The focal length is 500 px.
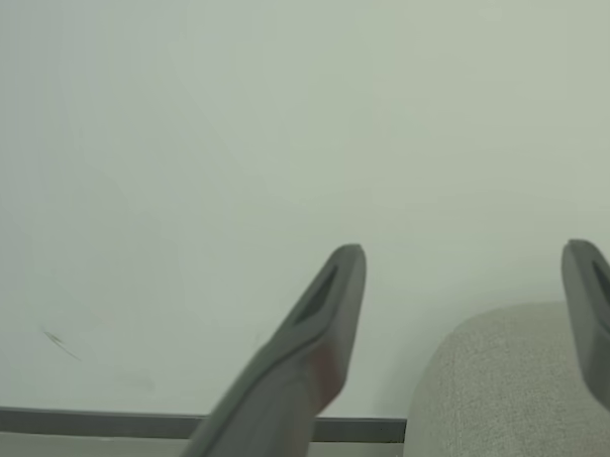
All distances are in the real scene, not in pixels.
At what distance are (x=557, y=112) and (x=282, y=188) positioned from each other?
28.2cm

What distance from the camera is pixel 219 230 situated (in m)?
0.577

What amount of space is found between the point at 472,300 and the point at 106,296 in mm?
429

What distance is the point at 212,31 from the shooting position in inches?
18.66

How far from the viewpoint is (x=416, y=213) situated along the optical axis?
51.0 cm

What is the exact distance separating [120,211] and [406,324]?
13.18 inches

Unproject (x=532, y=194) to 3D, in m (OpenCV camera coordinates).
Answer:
(0.226, -0.036, 0.467)

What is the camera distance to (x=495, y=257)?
0.513 m

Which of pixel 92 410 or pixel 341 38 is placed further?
pixel 92 410

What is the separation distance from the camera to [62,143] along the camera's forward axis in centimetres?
56.8

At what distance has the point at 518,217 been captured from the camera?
48.3 centimetres

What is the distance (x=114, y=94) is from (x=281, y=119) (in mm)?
157

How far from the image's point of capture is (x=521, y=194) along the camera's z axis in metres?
0.470

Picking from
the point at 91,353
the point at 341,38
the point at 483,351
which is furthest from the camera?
the point at 91,353

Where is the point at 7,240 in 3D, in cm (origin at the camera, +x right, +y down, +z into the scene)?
(-32.2, 1.4, 64.8)

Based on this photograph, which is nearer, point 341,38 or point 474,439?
point 474,439

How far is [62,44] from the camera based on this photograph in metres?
0.516

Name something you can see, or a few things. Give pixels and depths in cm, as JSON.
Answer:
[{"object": "seat", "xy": [488, 445], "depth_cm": 29.2}]
